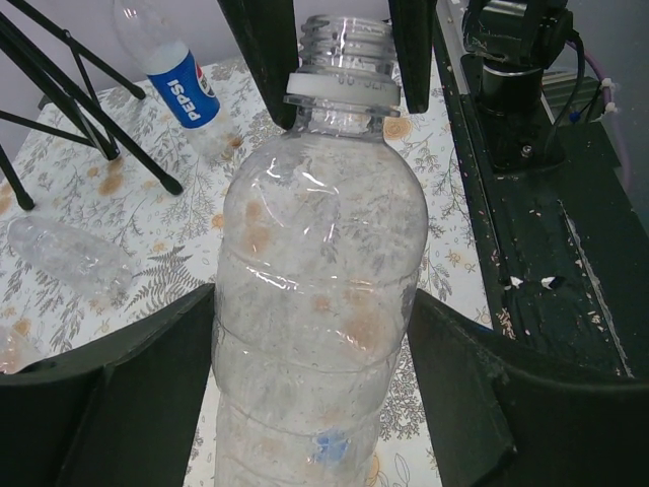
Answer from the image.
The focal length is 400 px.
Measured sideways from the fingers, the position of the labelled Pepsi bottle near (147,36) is 6.6 in left.
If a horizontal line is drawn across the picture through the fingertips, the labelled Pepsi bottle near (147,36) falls above it.
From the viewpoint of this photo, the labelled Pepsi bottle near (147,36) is 15.3 in away.
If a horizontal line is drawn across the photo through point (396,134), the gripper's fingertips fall below it.
